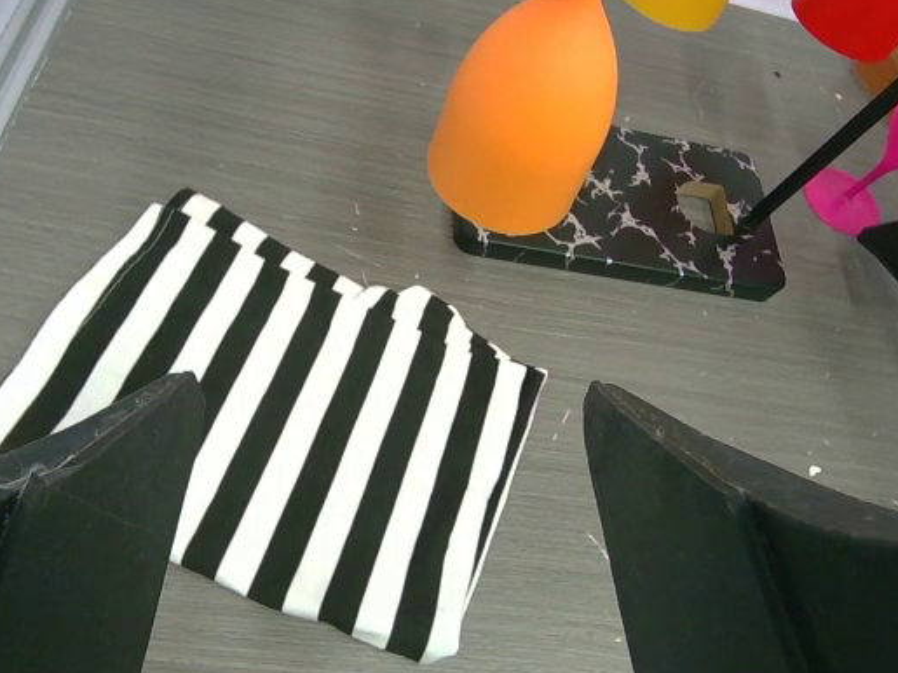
The striped cloth at (368, 424) lies roughly 26.5 centimeters from the fingertips.
